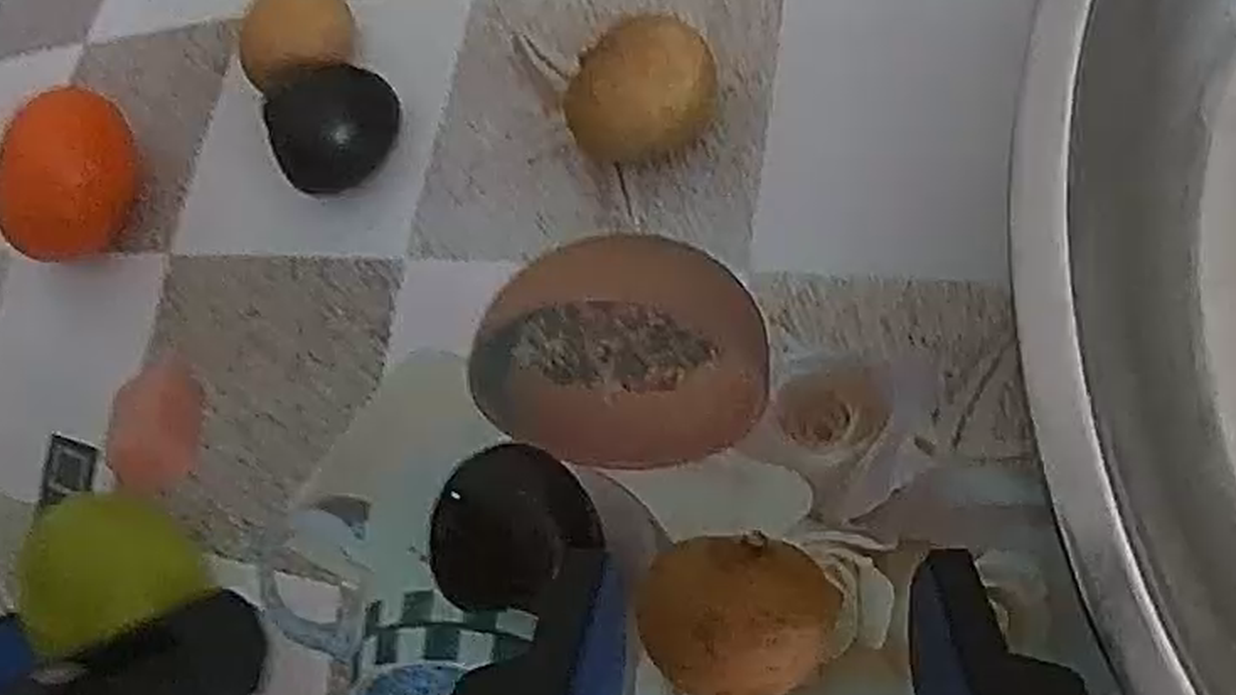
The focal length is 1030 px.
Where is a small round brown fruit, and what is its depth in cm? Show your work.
Pixel: (644, 81)
Opposite edges: (563, 103), (716, 73)
Span in the image = √((716 − 563)² + (103 − 73)²) = 156 px
Actual span ≈ 2.7 cm
Depth = focal length × actual span / span in the image = 1030 × 2.7 / 156 = 17.8 cm
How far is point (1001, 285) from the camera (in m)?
0.159
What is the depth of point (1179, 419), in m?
0.136
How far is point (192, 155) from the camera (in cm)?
21.1
